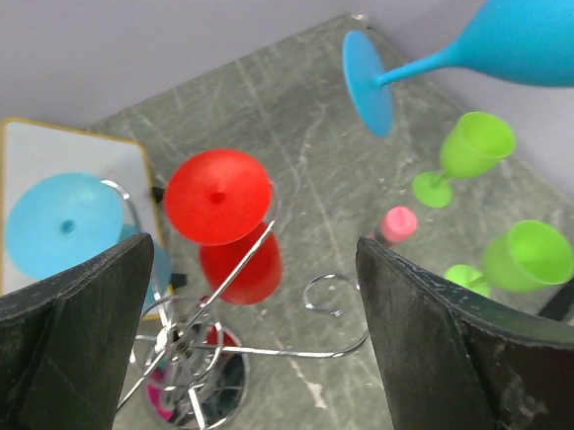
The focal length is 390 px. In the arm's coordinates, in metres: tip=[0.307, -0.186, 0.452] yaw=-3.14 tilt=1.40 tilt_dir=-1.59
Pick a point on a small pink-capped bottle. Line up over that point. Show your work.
Small pink-capped bottle: at (399, 222)
Where the gripper would land: (223, 368)
Gap right in the picture ≈ 0.219 m
Gap up in the picture ≈ 0.171 m
Picture right, in the arm's axes = (cos(yaw), sin(yaw)) = (cos(-3.14), sin(-3.14)) = (-1.000, -0.002)
Picture up, in the arm's axes = (-sin(yaw), cos(yaw)) = (0.002, -1.000)
Move = gap right * picture right + gap up * picture up = 0.219 * (-1.000, -0.002) + 0.171 * (0.002, -1.000) = (-0.219, -0.171) m
Goal = tip + move = (0.307, -0.186) + (-0.219, -0.171) = (0.088, -0.357) m
Distance to move = sqrt((-0.219)^2 + (-0.171)^2) = 0.278 m
Lined up already (within 0.02 m)? 0.278 >= 0.02, so no
